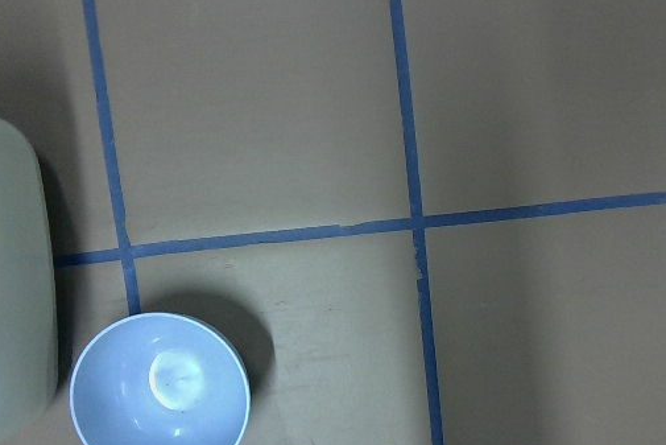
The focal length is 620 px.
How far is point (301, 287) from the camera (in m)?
0.52
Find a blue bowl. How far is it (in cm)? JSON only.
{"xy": [160, 392], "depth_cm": 51.9}
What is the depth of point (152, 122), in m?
0.50
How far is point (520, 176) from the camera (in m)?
0.50
